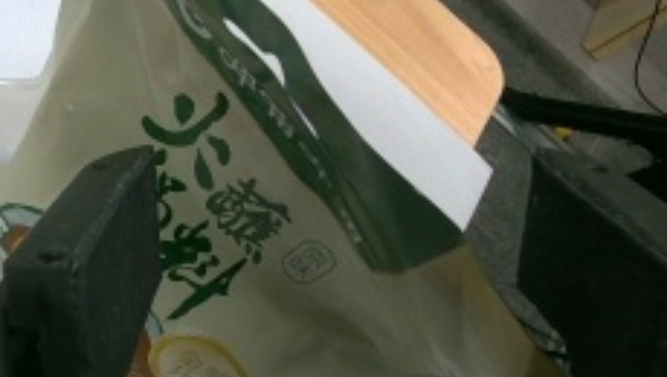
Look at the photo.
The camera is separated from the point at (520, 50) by 1.335m.
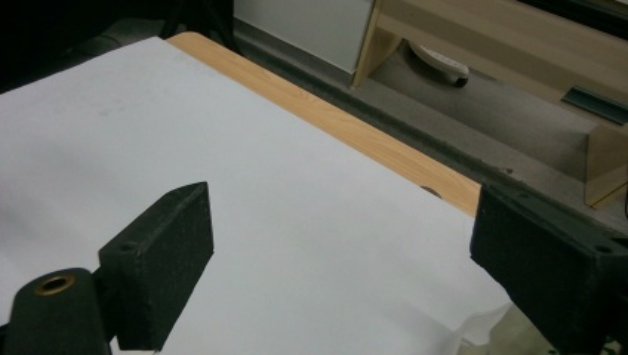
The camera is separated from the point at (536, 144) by 1.536m.
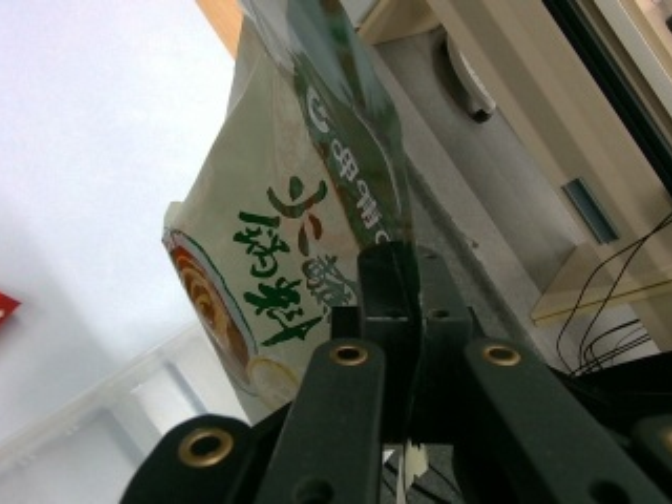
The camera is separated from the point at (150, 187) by 0.375m.
